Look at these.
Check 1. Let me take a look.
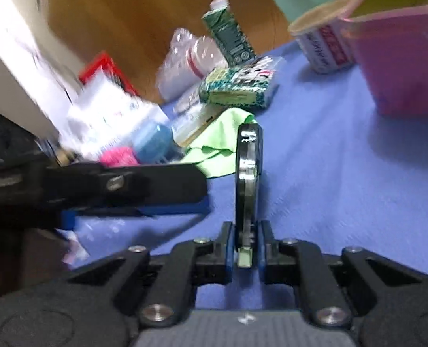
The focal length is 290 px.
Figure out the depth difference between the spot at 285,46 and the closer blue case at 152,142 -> 10.0 cm
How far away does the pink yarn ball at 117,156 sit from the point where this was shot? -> 33.4 cm
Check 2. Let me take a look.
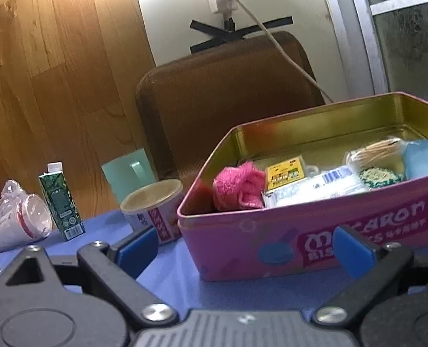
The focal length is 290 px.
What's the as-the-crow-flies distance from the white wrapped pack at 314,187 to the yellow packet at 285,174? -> 7.5 cm
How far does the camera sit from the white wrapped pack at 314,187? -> 27.4 cm
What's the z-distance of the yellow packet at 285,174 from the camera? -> 34.6 cm
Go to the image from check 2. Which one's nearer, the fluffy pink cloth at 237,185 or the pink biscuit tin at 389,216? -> The pink biscuit tin
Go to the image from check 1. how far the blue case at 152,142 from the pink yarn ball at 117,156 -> 4.8 cm
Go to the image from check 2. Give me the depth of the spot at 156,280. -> 27.2 cm
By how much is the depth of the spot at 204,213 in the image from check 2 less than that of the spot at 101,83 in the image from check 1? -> 16.0 cm
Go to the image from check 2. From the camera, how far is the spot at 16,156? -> 53.9 cm
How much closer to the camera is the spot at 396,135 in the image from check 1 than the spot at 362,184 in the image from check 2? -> 9.7 cm
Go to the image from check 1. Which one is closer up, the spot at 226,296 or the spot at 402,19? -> The spot at 402,19
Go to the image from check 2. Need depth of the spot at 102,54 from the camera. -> 51.7 cm
